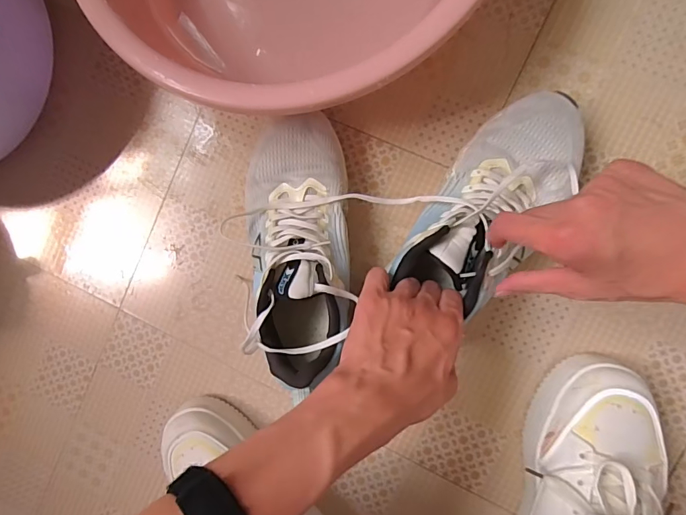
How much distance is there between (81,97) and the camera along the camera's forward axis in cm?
45.1

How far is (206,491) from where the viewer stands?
205mm

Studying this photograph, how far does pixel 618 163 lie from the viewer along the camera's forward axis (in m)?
0.29

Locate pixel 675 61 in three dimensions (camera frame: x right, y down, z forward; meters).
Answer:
(0.310, -0.184, 0.427)

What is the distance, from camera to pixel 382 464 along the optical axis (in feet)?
1.51

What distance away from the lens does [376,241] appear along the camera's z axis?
45.1cm

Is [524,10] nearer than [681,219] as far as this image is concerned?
No

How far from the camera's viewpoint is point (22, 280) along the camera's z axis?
463 millimetres

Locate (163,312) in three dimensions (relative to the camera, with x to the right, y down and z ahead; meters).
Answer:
(-0.210, 0.065, 0.466)

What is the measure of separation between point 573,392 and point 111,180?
52.8 centimetres

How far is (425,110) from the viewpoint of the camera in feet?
1.46

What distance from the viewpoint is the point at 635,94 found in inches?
16.99

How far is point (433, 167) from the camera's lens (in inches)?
17.59

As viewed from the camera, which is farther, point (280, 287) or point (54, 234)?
point (54, 234)

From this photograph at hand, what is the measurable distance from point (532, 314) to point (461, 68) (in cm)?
26.1

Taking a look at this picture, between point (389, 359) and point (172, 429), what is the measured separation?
26.3 centimetres

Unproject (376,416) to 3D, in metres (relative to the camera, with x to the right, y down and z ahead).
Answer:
(0.020, 0.100, 0.264)

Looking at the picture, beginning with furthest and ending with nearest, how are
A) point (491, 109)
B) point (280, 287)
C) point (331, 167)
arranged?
point (491, 109) → point (331, 167) → point (280, 287)

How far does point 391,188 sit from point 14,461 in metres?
0.58

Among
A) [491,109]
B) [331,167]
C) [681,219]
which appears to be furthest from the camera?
[491,109]

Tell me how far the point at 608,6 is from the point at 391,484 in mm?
528

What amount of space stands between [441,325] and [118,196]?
383 mm

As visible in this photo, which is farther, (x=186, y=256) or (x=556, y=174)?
(x=186, y=256)
